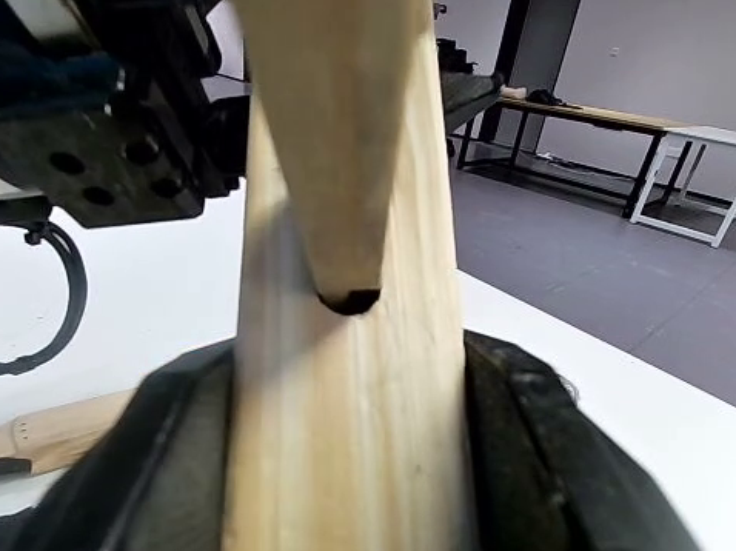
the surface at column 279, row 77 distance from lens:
0.04 metres
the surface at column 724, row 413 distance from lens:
0.40 metres
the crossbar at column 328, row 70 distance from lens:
0.04 metres
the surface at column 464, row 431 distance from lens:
0.08 metres
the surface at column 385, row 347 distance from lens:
0.08 metres
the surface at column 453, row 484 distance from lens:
0.07 metres
